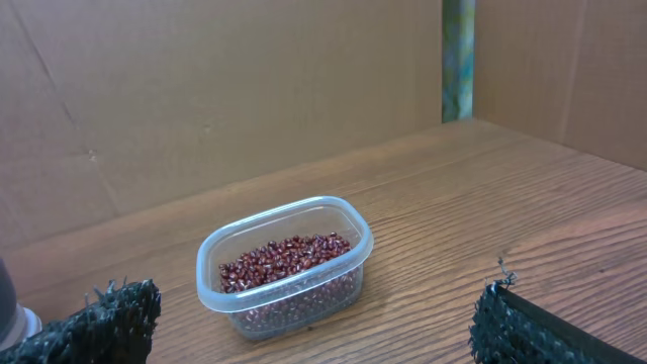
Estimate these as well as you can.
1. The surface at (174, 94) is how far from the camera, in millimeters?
Approximately 535mm
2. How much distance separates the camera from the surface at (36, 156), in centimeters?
Approximately 51.2cm
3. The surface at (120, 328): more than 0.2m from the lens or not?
No
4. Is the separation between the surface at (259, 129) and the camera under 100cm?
Yes
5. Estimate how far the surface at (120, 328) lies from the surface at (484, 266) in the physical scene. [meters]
Approximately 0.331m
